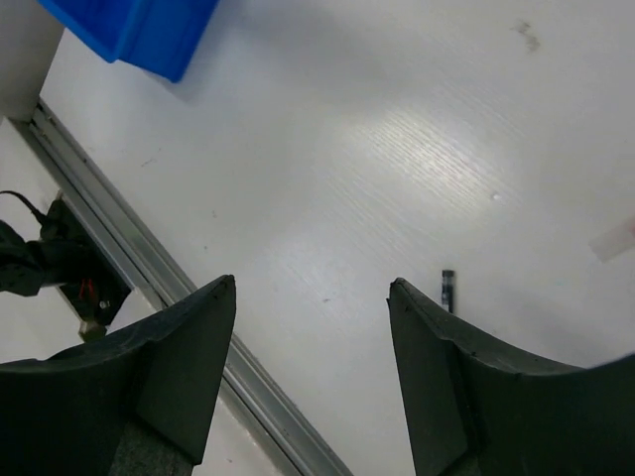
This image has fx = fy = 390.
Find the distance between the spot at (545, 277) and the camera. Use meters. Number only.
0.291
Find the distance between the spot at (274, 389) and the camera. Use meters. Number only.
0.408
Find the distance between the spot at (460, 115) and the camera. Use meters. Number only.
0.315
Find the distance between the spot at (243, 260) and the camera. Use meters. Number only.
0.421
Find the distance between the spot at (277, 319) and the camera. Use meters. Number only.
0.403
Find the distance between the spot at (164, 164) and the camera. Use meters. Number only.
0.472
